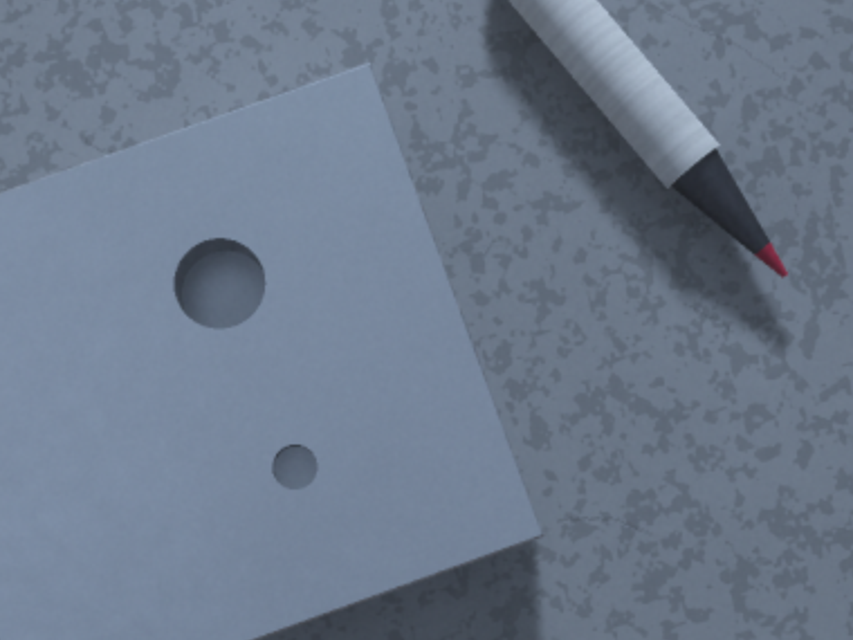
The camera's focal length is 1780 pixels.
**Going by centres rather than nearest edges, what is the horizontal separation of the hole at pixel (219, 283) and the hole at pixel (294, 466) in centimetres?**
3.9 centimetres.

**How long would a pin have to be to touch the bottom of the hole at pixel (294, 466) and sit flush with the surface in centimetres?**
0.6 centimetres.

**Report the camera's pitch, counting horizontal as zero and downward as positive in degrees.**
82°.

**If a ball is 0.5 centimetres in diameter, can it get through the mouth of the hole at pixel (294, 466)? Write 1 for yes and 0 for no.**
1

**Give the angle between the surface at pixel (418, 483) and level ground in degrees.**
0°.

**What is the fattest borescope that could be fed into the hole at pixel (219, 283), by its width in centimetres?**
1.8 centimetres.

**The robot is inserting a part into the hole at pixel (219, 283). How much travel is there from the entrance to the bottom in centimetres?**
1.4 centimetres.

